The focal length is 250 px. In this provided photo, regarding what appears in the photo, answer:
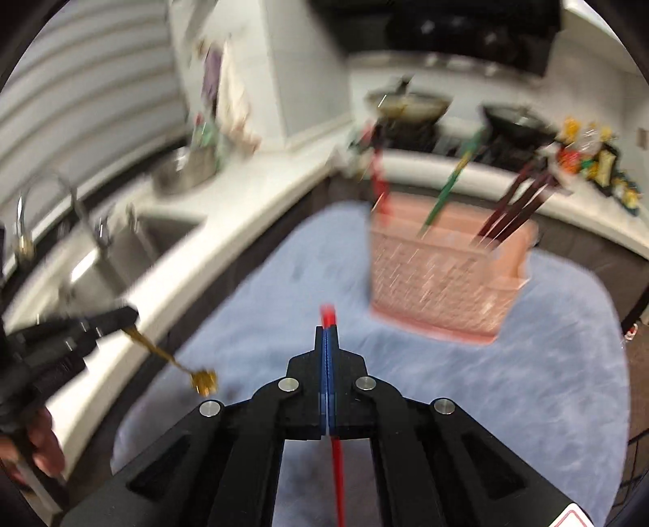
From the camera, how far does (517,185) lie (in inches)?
6.30

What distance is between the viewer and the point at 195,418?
5.8 centimetres

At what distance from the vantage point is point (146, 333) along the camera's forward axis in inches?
12.17

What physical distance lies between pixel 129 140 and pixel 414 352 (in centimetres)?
105.7

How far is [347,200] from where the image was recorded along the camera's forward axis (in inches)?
30.95

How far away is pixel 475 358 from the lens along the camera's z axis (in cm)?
26.0

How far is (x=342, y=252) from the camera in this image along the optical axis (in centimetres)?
45.1

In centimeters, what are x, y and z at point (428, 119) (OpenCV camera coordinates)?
(35.1, -52.5, 69.5)

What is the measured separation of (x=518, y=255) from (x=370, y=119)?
1123mm

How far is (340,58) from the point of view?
0.83 m

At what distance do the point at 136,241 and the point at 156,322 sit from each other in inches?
18.10

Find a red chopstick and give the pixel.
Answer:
[337, 478]

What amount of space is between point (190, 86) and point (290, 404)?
111.8 cm

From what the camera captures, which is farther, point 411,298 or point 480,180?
point 480,180

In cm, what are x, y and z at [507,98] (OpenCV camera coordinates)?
(79.1, -75.6, 67.1)

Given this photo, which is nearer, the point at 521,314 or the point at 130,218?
the point at 521,314

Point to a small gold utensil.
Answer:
(175, 363)

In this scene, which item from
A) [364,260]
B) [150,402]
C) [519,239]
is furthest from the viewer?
[364,260]

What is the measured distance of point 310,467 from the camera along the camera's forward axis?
0.20 m
